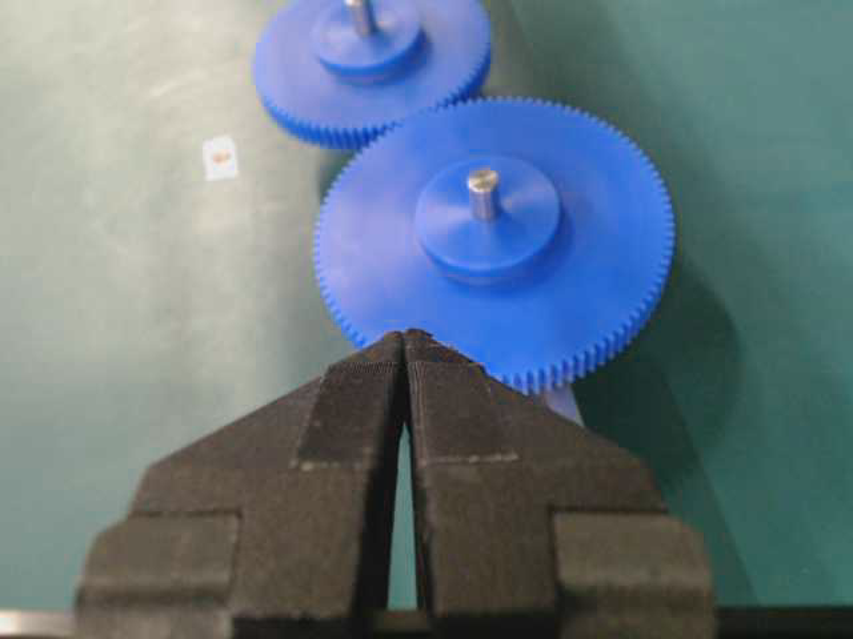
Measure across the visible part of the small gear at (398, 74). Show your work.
True size ≈ 11.5 cm
Endpoints: (253, 74), (485, 74)
Apparent size = 485 - 253 = 232 px
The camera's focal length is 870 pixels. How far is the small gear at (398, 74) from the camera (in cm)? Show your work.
Distance = focal length × true size / apparent size = 870 × 11.5 / 232 = 43.1 cm
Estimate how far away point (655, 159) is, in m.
0.436
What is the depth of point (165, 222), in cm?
46.3
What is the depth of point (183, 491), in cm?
8.6
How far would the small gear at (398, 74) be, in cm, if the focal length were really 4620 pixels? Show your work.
Distance = focal length × true size / apparent size = 4620 × 11.5 / 232 = 229.0 cm
